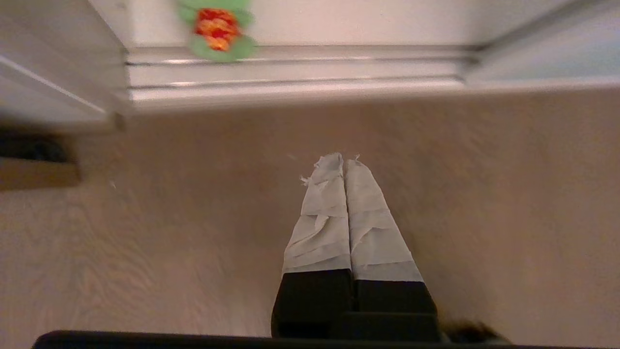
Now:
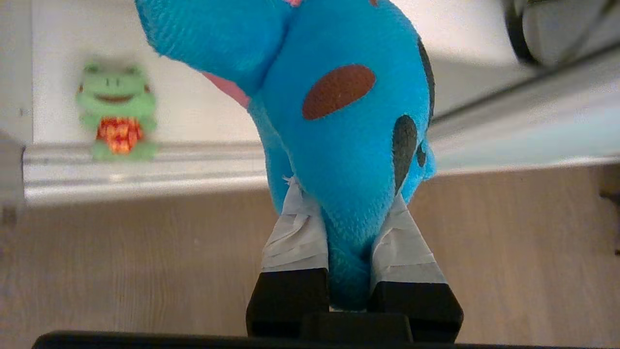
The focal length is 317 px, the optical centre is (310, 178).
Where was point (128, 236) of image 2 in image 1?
[226, 147]
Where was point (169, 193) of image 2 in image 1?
[266, 100]
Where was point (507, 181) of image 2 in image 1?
out of view
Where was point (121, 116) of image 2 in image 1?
[219, 8]
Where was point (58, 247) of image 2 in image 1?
[164, 155]
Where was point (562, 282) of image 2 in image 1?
out of view
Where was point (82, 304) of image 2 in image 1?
[190, 211]
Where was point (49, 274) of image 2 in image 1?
[159, 180]
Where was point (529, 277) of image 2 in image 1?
out of view
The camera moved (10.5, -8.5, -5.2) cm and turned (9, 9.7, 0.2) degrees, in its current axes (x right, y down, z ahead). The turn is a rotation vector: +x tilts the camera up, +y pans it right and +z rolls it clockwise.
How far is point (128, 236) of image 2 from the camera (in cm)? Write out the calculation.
Same point in image 1: (226, 147)
Lens distortion: small
Corrected for the turn = (226, 147) rotated by (-9, -9.7, -0.2) degrees = (166, 197)
Parallax in y = 197 - 236 = -39 px
Pixels from centre = 197 - 178 = 19 px
Depth = (focal length * move down - pixels from centre * move ahead) / parallax = (317 * (-8.5) - 19 * (-5.2)) / (-39) = (-2694.5 - (-98.8)) / (-39) = -2595.7 / (-39) = 66.6 cm
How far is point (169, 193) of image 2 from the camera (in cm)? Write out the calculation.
Same point in image 1: (266, 100)
Lens distortion: small
Corrected for the turn = (266, 100) rotated by (-9, -9.7, -0.2) degrees = (211, 150)
Parallax in y = 150 - 193 = -43 px
Pixels from centre = 150 - 178 = -28 px
Depth = (focal length * move down - pixels from centre * move ahead) / parallax = (317 * (-8.5) - (-28) * (-5.2)) / (-43) = (-2694.5 - 145.6) / (-43) = -2840.1 / (-43) = 66.0 cm
